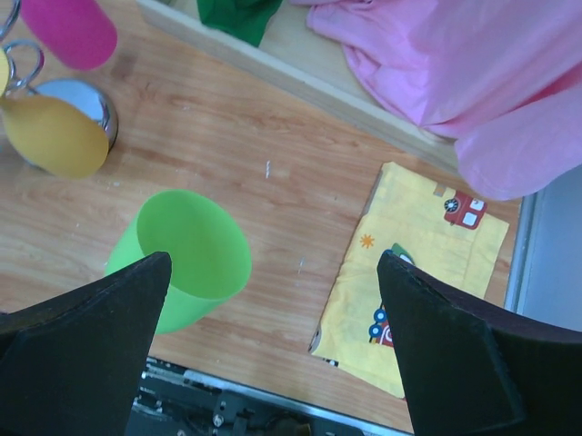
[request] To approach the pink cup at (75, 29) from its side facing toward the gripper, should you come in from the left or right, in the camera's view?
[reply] right
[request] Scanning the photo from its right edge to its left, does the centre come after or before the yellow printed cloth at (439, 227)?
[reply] after
